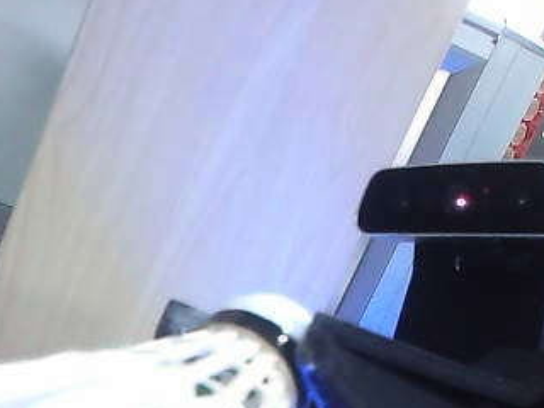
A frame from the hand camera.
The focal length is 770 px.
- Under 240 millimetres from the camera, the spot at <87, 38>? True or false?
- False.
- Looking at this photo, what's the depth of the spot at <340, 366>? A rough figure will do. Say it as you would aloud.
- One hundred thirty-seven millimetres.
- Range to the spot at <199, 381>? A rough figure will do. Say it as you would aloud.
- One hundred six millimetres.
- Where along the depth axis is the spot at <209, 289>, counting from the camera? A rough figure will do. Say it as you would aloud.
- Four hundred ninety millimetres.
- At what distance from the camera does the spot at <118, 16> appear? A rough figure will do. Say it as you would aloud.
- Four hundred thirty-four millimetres.
